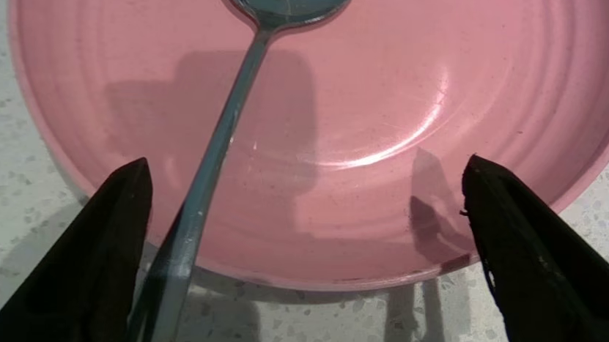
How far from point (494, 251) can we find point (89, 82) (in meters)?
0.125

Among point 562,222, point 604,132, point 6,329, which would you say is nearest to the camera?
point 6,329

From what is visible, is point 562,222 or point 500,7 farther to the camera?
point 500,7

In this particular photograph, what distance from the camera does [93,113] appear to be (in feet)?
0.470

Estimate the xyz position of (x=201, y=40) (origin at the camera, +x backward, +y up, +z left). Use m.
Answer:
(-0.161, 0.044, 0.035)

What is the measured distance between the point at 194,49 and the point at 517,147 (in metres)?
0.106

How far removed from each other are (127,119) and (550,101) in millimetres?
130

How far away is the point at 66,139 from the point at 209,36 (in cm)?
6.0

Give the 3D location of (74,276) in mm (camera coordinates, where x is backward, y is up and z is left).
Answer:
(-74, -17, 38)

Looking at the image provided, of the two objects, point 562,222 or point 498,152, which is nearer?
point 562,222

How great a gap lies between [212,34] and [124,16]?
0.098 feet

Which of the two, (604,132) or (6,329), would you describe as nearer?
(6,329)

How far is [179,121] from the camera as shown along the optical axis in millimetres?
152

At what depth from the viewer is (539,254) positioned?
0.088 metres

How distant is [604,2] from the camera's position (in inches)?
6.11

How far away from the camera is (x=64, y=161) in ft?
0.394

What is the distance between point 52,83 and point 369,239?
0.339 ft

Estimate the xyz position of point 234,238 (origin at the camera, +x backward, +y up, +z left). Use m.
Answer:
(-0.134, -0.019, 0.020)

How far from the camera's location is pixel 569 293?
80mm

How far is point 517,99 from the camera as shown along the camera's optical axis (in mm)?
157

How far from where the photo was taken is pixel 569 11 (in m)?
0.161

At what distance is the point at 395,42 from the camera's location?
0.548 ft

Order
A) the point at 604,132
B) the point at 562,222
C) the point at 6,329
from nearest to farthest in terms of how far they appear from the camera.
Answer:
the point at 6,329
the point at 562,222
the point at 604,132
